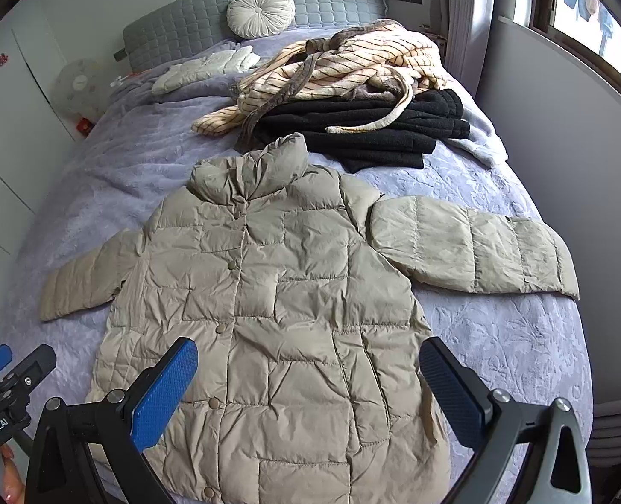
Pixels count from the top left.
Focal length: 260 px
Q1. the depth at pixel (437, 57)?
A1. 49.8 centimeters

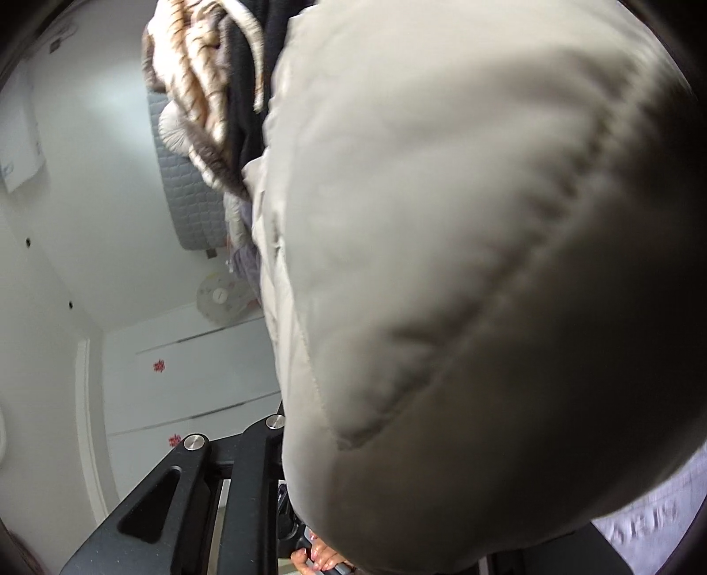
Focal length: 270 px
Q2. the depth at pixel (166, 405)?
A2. 175.1 centimeters

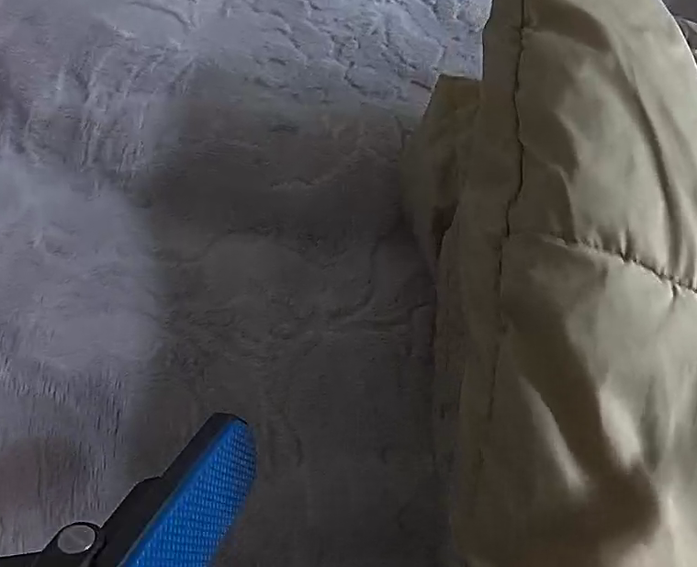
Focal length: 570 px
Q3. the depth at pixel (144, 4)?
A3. 17.0 centimeters

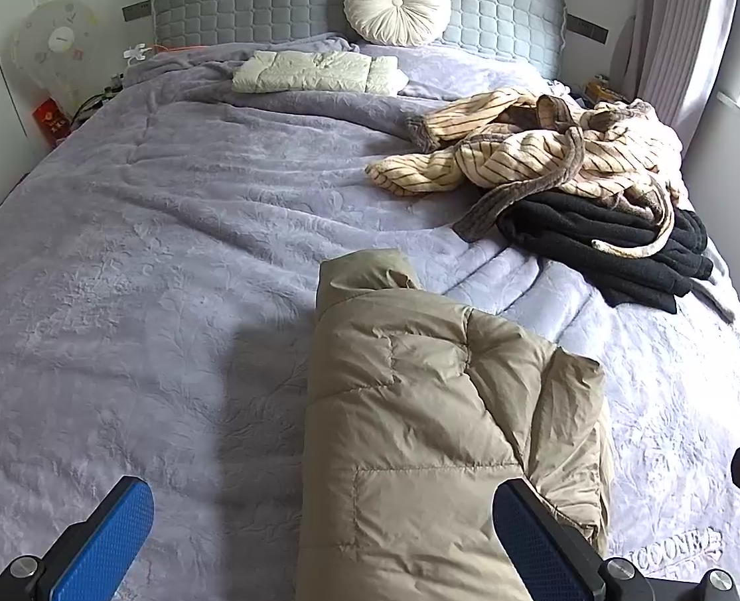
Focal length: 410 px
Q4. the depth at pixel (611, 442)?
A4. 39.3 centimeters

